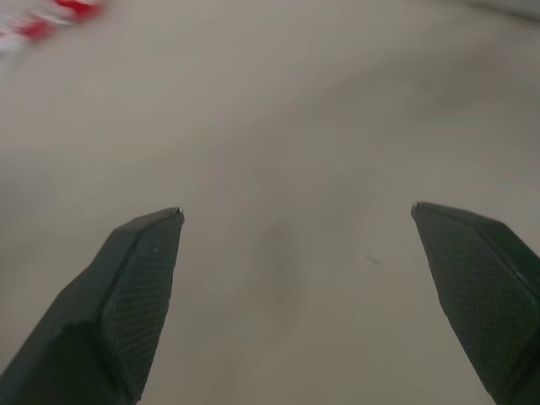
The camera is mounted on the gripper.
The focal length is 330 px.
**How far does the spot at pixel 457,268 lie from the point of view of this shot in cm? A rough figure will do. Leave out the unit.**
8

**what is distance of the spot at pixel 508,314 to the camera
(in cm) A rough figure will do. Leave out the unit.**
6

**distance the spot at pixel 24,50 and the spot at pixel 508,314
(in cm) A rough figure will do. Leave out the unit.**
47

**What's the camera depth reading for the spot at pixel 517,247 in cm? A rough figure will do. Leave out the unit.**
7

**The spot at pixel 503,279 closer than 10 cm to the lens?**
Yes

**What's the distance to the spot at pixel 132,351 from the camera position in cm? A rough figure will do. Leave out the unit.**
7

